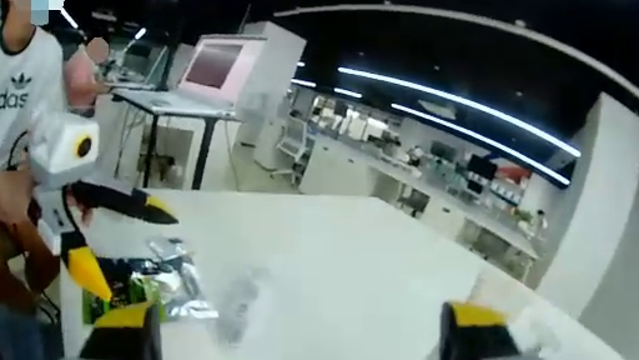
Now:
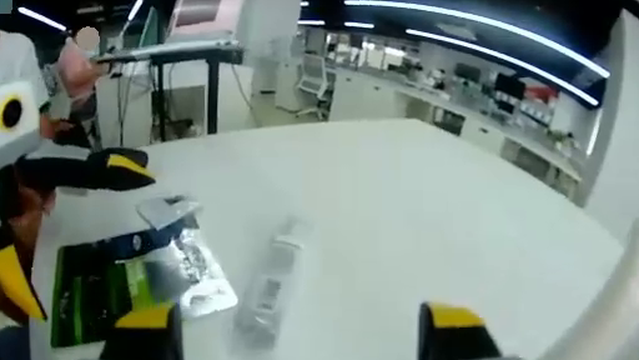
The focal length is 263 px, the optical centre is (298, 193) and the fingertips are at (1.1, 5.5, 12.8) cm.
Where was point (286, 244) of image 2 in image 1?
[255, 285]
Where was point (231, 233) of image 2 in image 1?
[216, 272]
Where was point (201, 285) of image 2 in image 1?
[195, 302]
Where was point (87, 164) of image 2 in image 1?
[130, 198]
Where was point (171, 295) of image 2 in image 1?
[174, 305]
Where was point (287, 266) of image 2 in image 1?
[254, 297]
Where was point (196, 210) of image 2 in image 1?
[191, 253]
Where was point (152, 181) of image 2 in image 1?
[175, 222]
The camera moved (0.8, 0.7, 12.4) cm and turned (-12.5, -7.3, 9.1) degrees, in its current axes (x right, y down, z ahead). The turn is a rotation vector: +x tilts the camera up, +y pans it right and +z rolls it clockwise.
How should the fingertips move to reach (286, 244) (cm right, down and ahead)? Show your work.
Match in image 1: (255, 285)
Lens distortion: too large to triangulate
Depth by eye ≈ 20.9 cm
Right of the camera = (x - centre x) · depth / focal length = (286 - 298) · 20.9 / 263 = -1.0 cm
Down from the camera = (y - centre y) · depth / focal length = (244 - 193) · 20.9 / 263 = 4.1 cm
From the fingertips = (right, down, depth) - fingertips = (-1.0, 4.1, 20.9) - (1.1, 5.5, 12.8) = (-2.1, -1.4, 8.1) cm
Would the fingertips close on that exact spot? no
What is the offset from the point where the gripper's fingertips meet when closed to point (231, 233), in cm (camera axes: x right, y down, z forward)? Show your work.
Match in image 1: (216, 272)
Lens distortion: too large to triangulate
Depth by eye ≈ 25.1 cm
Right of the camera ≈ -6.6 cm
Down from the camera ≈ 3.9 cm
From the fingertips = (right, down, depth) - fingertips = (-6.6, 3.9, 25.1) - (1.1, 5.5, 12.8) = (-7.7, -1.6, 12.3) cm
Would the fingertips close on that exact spot? no
